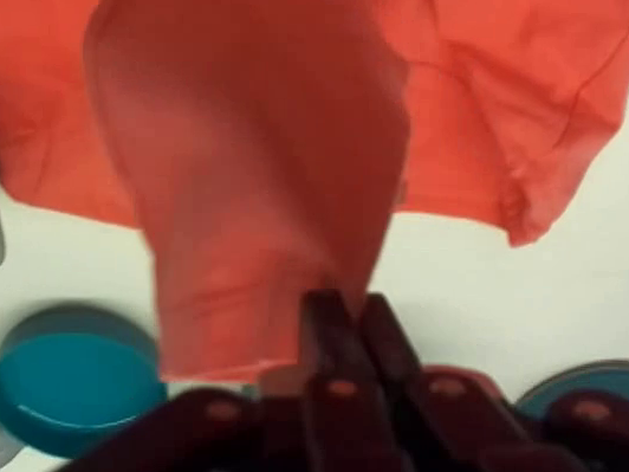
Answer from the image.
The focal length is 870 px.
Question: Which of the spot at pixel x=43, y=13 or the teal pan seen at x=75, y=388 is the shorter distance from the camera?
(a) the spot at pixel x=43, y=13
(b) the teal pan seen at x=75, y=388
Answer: a

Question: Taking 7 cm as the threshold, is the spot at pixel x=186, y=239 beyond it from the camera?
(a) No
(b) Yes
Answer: b

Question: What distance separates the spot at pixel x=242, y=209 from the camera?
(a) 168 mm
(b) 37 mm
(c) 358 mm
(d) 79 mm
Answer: a

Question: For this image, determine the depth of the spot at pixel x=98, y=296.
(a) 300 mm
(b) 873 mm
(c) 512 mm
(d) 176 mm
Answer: c

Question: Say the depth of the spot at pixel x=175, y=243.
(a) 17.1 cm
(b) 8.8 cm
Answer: a

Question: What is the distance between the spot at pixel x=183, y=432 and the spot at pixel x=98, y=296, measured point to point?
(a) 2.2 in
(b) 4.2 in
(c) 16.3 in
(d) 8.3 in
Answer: c

